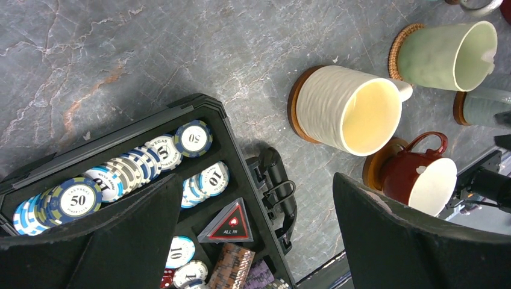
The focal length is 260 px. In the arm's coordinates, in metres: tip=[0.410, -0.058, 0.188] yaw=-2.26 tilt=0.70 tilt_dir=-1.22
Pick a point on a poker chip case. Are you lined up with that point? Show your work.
Poker chip case: pixel (59, 167)
Going straight down, the gripper lands at: (205, 128)
Gap right in the image ≈ -0.127 m
Gap up in the image ≈ -0.018 m
Image right, in the arm's axes = (cos(yaw), sin(yaw)) = (cos(-2.26), sin(-2.26)) = (-0.636, -0.772)
Image up, in the arm's axes = (-sin(yaw), cos(yaw)) = (0.772, -0.636)
Move = gap right × image right + gap up × image up = -0.127 × (-0.636, -0.772) + (-0.018) × (0.772, -0.636) = (0.067, 0.109) m
New position = tip + move = (0.410, -0.058) + (0.067, 0.109) = (0.477, 0.051) m
Distance to move = √(0.067² + 0.109²) = 0.128 m
Lined up (within 0.02 m)? 0.128 ≥ 0.02, so no
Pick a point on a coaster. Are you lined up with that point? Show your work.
Coaster: pixel (416, 26)
Going straight down, the gripper lands at: (205, 128)
Gap right in the image ≈ 0.340 m
Gap up in the image ≈ 0.117 m
Image right, in the arm's axes = (cos(yaw), sin(yaw)) = (cos(-2.26), sin(-2.26)) = (-0.636, -0.772)
Image up, in the arm's axes = (-sin(yaw), cos(yaw)) = (0.772, -0.636)
Move = gap right × image right + gap up × image up = 0.340 × (-0.636, -0.772) + 0.117 × (0.772, -0.636) = (-0.126, -0.337) m
New position = tip + move = (0.410, -0.058) + (-0.126, -0.337) = (0.284, -0.395) m
Distance to move = √((-0.126)² + (-0.337)²) = 0.360 m
Lined up (within 0.02 m)? 0.360 ≥ 0.02, so no
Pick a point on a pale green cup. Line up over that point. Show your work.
Pale green cup: pixel (446, 55)
Going straight down, the gripper lands at: (205, 128)
Gap right in the image ≈ 0.302 m
Gap up in the image ≈ 0.072 m
Image right, in the arm's axes = (cos(yaw), sin(yaw)) = (cos(-2.26), sin(-2.26)) = (-0.636, -0.772)
Image up, in the arm's axes = (-sin(yaw), cos(yaw)) = (0.772, -0.636)
Move = gap right × image right + gap up × image up = 0.302 × (-0.636, -0.772) + 0.072 × (0.772, -0.636) = (-0.136, -0.279) m
New position = tip + move = (0.410, -0.058) + (-0.136, -0.279) = (0.274, -0.337) m
Distance to move = √((-0.136)² + (-0.279)²) = 0.310 m
Lined up before the move (within 0.02 m)? 0.310 ≥ 0.02, so no
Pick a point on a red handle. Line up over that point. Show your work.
Red handle: pixel (442, 149)
Going straight down, the gripper lands at: (205, 128)
Gap right in the image ≈ 0.347 m
Gap up in the image ≈ -0.061 m
Image right, in the arm's axes = (cos(yaw), sin(yaw)) = (cos(-2.26), sin(-2.26)) = (-0.636, -0.772)
Image up, in the arm's axes = (-sin(yaw), cos(yaw)) = (0.772, -0.636)
Move = gap right × image right + gap up × image up = 0.347 × (-0.636, -0.772) + (-0.061) × (0.772, -0.636) = (-0.268, -0.229) m
New position = tip + move = (0.410, -0.058) + (-0.268, -0.229) = (0.142, -0.287) m
Distance to move = √((-0.268)² + (-0.229)²) = 0.353 m
Lined up before the move (within 0.02 m)? 0.353 ≥ 0.02, so no
